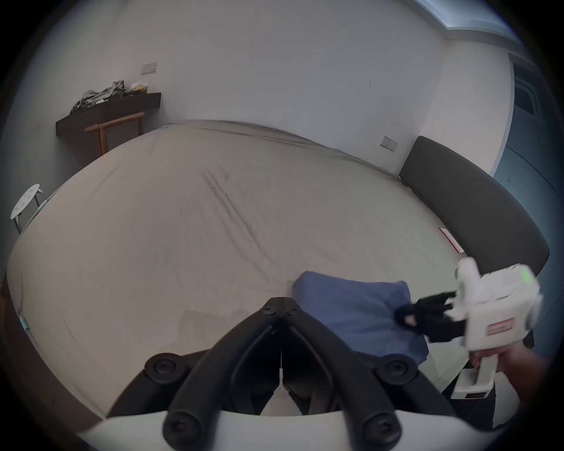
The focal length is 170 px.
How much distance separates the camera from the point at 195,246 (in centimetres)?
25.3

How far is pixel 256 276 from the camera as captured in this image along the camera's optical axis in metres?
0.245

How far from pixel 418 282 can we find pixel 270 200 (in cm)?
44.6

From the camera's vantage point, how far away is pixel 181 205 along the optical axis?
1.028 ft

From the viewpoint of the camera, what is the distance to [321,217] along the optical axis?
418 mm

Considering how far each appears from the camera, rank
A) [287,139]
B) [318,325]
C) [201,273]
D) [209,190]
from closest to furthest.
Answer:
[318,325]
[201,273]
[209,190]
[287,139]

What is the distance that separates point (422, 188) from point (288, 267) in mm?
1453

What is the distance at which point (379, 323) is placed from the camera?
0.217 meters

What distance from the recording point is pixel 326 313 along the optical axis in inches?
8.44

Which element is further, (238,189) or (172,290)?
(238,189)

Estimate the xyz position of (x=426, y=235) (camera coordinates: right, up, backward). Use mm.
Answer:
(630, -43, -555)

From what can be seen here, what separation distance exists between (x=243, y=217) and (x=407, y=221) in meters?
0.676

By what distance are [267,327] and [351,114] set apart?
146.9 cm

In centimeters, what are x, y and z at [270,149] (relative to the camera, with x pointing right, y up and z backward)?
(-5.6, 36.8, -74.8)

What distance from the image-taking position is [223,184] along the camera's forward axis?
1.351 ft

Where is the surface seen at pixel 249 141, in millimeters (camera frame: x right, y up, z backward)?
(-170, 435, -779)

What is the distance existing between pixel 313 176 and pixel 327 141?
2.660 feet

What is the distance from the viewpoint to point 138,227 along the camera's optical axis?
9.29 inches

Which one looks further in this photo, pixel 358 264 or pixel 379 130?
pixel 379 130

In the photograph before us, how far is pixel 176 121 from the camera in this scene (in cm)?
102.6

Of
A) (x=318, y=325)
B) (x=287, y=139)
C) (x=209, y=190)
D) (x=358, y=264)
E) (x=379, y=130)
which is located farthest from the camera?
(x=379, y=130)

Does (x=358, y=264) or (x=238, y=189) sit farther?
(x=238, y=189)

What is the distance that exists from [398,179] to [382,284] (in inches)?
57.23
